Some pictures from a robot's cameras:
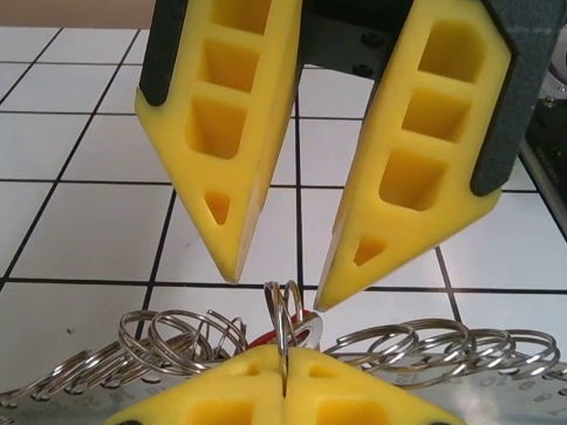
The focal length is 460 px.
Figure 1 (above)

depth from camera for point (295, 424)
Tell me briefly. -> Looks like 6.5cm.
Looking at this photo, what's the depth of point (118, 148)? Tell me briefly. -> 41.4cm, roughly.
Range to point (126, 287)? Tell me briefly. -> Close to 30.9cm.
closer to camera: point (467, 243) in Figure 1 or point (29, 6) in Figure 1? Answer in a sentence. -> Point (467, 243) in Figure 1 is nearer.
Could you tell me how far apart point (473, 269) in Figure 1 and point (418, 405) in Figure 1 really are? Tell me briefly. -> Just about 27.9cm.
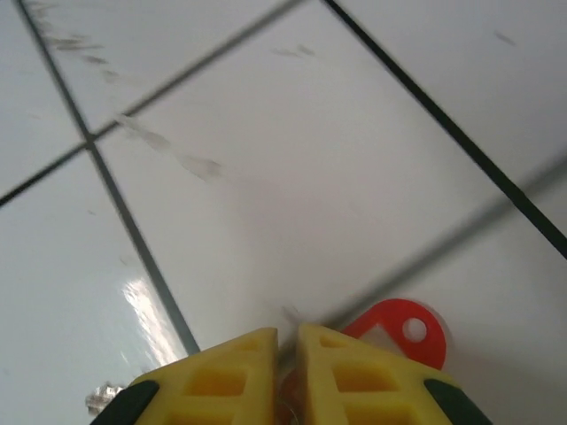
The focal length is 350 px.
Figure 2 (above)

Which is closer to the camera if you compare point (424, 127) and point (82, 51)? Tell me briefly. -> Point (424, 127).
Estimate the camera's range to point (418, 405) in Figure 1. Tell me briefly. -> Maybe 7.0cm.
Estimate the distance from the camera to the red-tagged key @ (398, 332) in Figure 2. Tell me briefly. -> Close to 9.2cm.
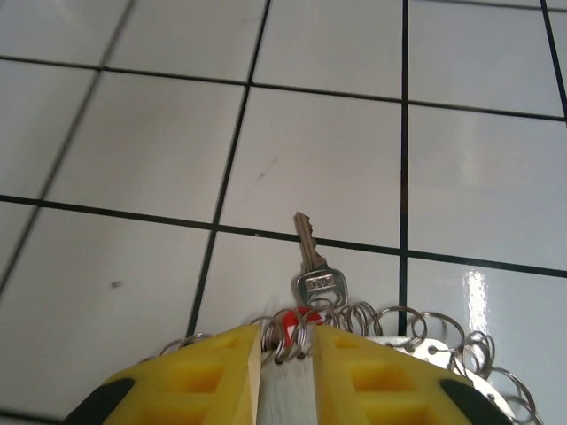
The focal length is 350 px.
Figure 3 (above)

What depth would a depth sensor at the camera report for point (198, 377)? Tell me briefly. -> 7.2cm or so.
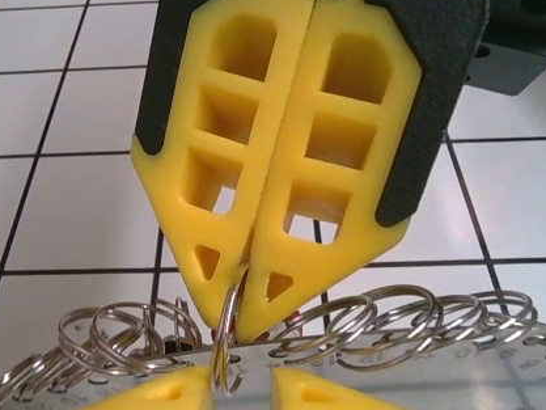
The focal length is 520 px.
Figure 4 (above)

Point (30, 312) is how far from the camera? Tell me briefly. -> 29.7cm from the camera.
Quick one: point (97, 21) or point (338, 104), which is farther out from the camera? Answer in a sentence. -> I'd go with point (97, 21).
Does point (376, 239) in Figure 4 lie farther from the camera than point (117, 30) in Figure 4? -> No
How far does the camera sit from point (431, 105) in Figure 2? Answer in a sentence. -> It's about 10.7cm away.
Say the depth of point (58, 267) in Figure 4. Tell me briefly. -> About 31.5cm.
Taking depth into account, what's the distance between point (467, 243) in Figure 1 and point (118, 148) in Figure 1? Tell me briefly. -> Straight line: 30.4cm.
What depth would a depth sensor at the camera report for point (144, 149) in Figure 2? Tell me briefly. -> Roughly 12.2cm from the viewpoint.
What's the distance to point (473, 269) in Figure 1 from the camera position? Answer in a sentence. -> I'd estimate 32.5cm.
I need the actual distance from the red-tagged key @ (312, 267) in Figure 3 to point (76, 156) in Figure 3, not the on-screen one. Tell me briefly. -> About 15.3cm apart.
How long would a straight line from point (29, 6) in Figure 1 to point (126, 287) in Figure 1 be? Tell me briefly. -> Looks like 52.0cm.
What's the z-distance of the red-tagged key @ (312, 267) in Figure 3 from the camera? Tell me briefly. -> Looks like 17.9cm.
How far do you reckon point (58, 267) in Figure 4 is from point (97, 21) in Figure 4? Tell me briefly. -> About 27.0cm apart.
